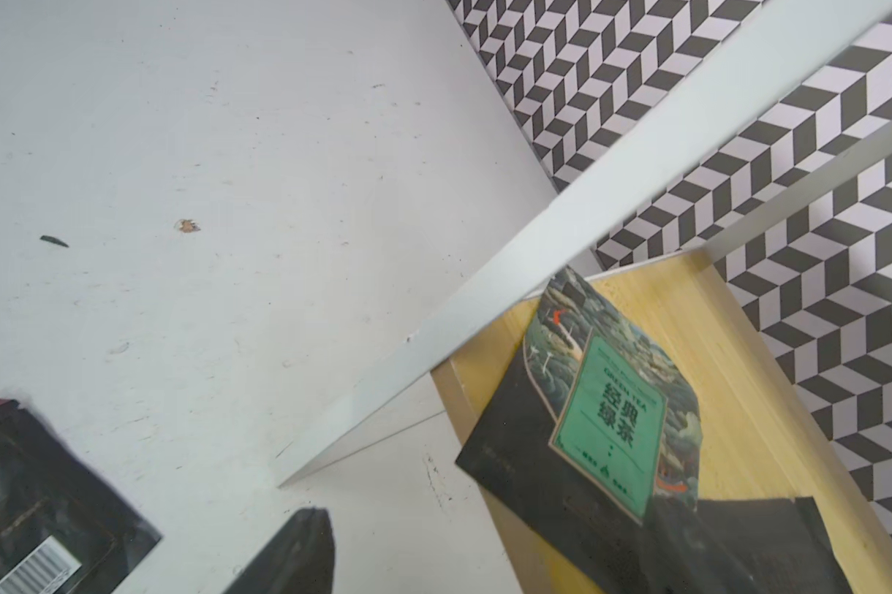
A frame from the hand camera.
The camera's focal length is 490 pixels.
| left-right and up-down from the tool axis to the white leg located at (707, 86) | Right: 4.1 cm; up: 7.3 cm. |
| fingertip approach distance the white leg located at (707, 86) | 2.1 cm. |
